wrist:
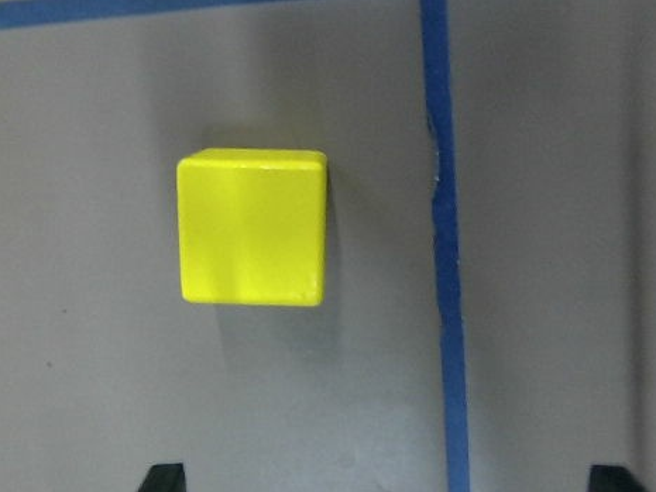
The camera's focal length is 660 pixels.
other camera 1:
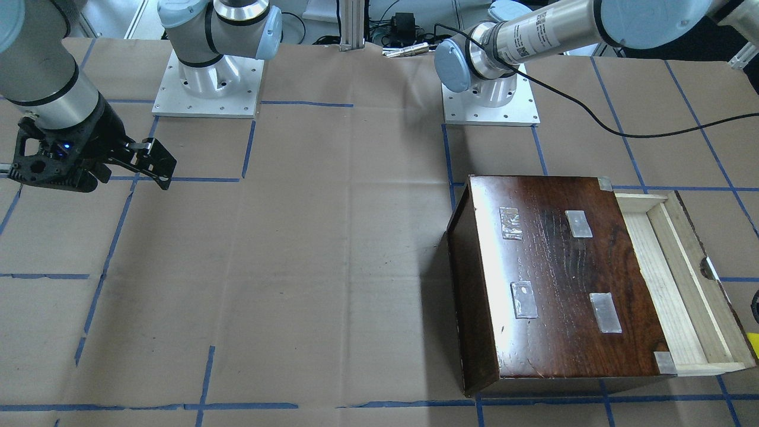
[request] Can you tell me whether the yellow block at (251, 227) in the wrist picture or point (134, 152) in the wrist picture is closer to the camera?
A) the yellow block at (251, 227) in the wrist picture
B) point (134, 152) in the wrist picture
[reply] A)
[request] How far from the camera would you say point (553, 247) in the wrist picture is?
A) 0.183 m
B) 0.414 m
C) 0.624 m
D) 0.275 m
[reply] D)
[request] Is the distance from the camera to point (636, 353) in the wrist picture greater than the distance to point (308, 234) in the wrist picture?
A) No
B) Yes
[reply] B)
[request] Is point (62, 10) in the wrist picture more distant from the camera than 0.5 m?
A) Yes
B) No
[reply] B)
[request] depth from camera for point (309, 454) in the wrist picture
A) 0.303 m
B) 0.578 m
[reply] A)
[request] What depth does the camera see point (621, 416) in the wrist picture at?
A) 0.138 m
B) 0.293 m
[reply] B)
